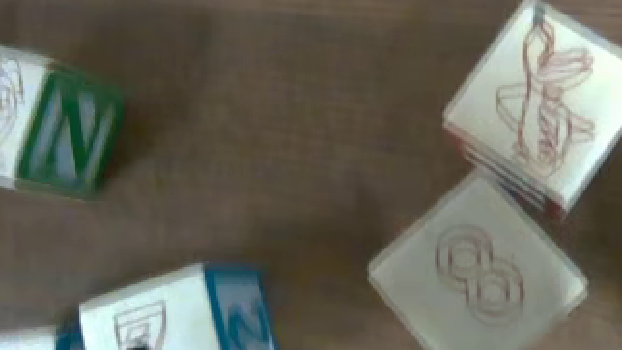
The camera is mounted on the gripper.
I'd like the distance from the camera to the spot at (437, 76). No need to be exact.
16 centimetres
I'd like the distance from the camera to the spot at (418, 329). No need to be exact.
12 centimetres
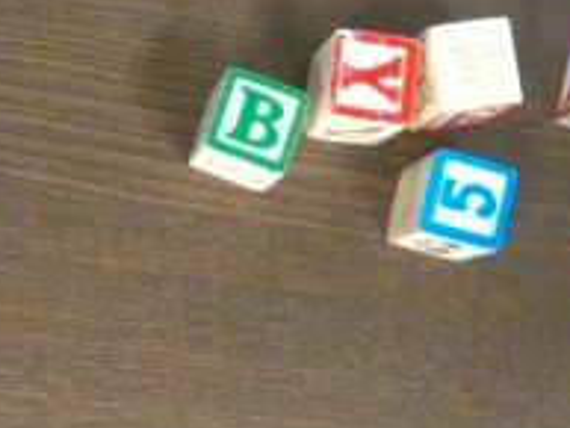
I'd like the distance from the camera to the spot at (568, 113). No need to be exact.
39 centimetres
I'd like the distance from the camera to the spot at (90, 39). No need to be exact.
36 centimetres
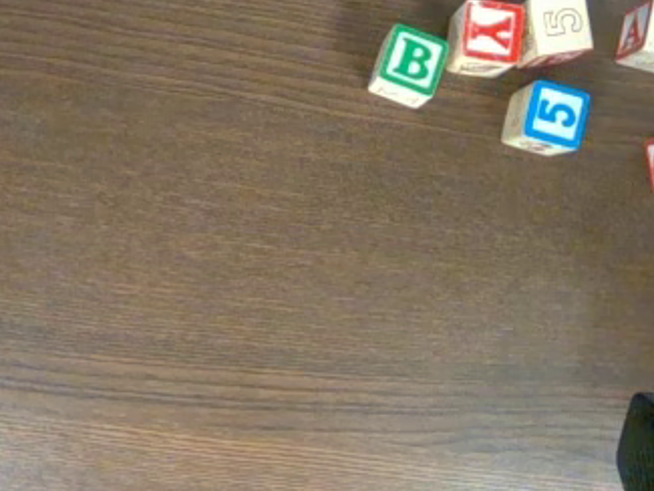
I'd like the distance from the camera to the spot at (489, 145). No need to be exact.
36 centimetres
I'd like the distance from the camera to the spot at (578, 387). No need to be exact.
37 centimetres
